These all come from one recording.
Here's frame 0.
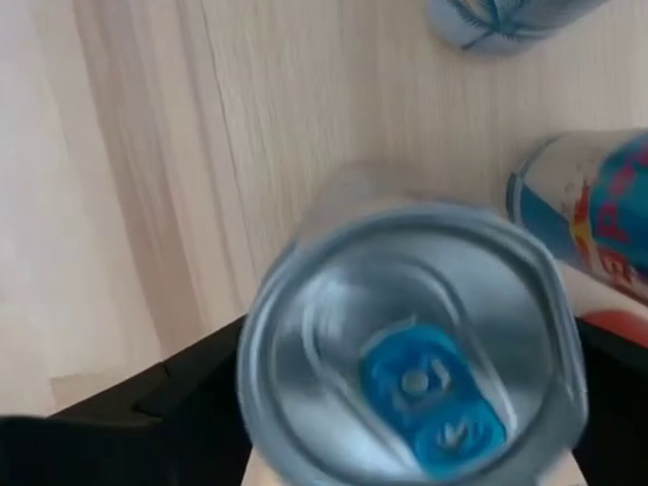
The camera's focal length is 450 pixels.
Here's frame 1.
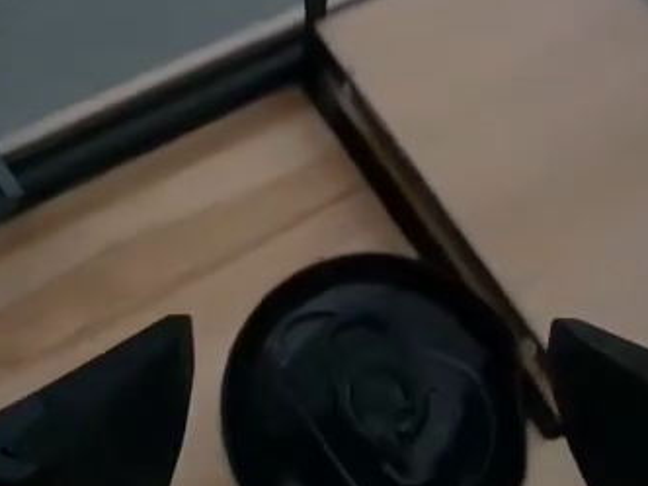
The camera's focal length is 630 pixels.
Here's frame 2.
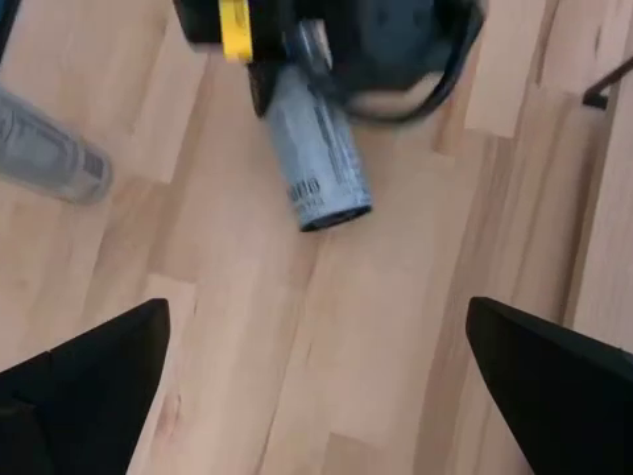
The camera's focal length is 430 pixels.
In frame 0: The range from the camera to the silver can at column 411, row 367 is 7cm.
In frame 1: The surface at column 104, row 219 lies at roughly 28cm from the camera.
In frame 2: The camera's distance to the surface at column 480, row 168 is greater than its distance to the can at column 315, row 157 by 8cm.
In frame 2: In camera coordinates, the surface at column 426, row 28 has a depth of 20cm.
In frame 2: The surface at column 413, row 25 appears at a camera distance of 20cm.
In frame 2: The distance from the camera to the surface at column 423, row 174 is 37cm.
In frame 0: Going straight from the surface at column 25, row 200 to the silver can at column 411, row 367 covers 25cm.
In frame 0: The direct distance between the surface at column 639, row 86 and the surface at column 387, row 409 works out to 19cm.
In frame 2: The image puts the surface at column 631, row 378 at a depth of 7cm.
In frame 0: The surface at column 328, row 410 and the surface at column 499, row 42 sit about 14cm from each other.
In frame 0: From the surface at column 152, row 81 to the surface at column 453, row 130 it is 15cm.
